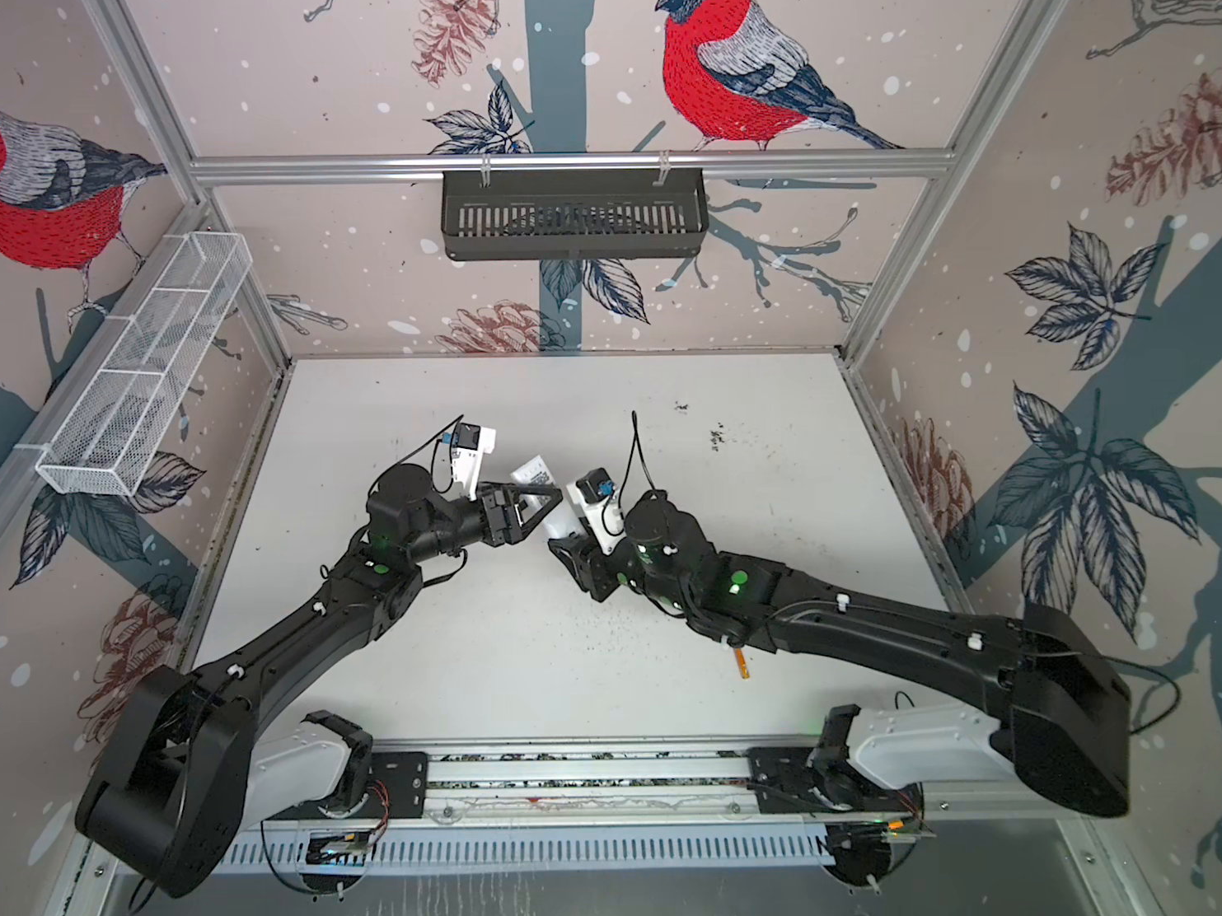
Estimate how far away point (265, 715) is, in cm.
47.2
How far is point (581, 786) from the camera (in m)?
0.760
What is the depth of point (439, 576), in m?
0.699
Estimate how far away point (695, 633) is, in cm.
58.7
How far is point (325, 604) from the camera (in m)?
0.565
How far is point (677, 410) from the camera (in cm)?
115.3
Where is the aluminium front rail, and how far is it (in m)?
(515, 787), 0.761 m
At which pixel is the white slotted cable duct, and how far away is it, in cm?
(814, 850), 70.4 cm
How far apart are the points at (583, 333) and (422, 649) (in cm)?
69.4
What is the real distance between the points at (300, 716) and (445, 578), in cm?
21.5
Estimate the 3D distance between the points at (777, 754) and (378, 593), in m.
0.552
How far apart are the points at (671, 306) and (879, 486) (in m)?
0.503
